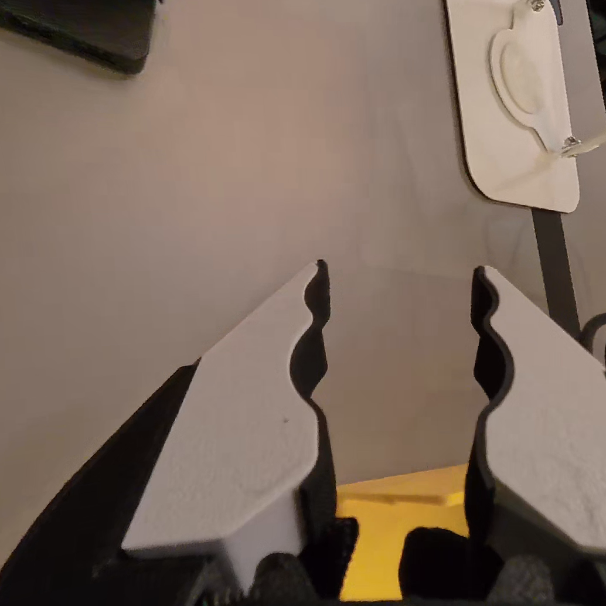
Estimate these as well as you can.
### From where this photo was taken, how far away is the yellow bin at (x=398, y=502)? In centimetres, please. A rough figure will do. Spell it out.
nineteen centimetres

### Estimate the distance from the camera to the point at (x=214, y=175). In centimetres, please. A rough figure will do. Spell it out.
twenty-six centimetres

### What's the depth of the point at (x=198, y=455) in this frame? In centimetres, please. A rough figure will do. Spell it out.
eight centimetres

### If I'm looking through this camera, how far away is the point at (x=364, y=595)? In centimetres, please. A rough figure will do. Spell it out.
nineteen centimetres

